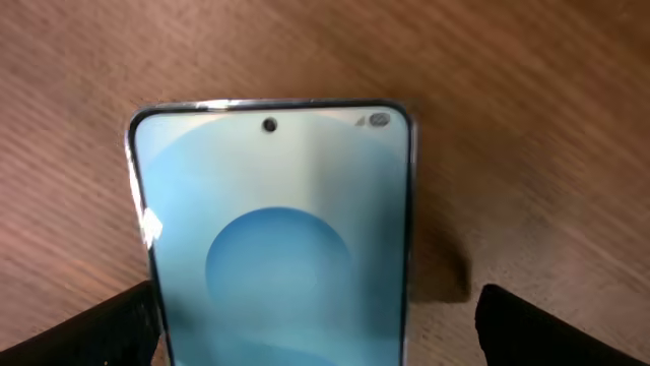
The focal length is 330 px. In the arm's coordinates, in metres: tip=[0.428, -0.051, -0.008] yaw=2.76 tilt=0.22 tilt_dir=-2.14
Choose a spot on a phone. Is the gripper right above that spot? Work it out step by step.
Phone: pixel (271, 179)
Spot straight below the gripper: (322, 300)
Gap right in the picture: about -0.013 m
Gap up in the picture: about 0.036 m
Picture right, in the arm's axes = (cos(yaw), sin(yaw)) = (cos(2.76), sin(2.76)) = (-0.928, 0.372)
Picture up, in the arm's axes = (-sin(yaw), cos(yaw)) = (-0.372, -0.928)
Move = gap right * picture right + gap up * picture up = -0.013 * (-0.928, 0.372) + 0.036 * (-0.372, -0.928) = (-0.001, -0.038) m
Goal = tip + move = (0.428, -0.051) + (-0.001, -0.038) = (0.427, -0.089) m
Distance to move = sqrt((-0.001)^2 + (-0.038)^2) = 0.038 m
Lined up (within 0.02 m)? 0.038 >= 0.02, so no
